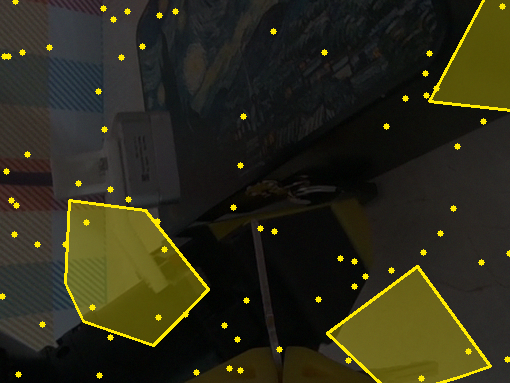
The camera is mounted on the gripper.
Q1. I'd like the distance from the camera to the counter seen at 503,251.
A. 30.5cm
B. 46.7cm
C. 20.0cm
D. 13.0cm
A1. C.

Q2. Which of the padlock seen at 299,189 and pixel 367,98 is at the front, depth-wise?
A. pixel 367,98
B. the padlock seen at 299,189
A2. A.

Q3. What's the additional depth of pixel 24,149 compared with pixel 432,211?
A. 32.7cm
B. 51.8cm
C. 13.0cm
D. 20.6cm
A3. B.

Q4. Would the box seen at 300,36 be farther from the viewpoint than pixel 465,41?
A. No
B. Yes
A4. B.

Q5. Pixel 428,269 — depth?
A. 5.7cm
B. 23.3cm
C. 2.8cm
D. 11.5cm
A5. B.

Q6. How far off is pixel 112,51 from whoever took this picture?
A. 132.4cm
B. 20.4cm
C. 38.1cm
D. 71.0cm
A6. D.

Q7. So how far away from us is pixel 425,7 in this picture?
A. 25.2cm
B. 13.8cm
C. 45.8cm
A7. B.

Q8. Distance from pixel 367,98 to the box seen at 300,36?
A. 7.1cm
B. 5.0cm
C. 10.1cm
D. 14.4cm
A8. B.

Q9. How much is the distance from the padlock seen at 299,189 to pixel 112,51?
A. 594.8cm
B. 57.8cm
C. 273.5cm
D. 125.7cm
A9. B.

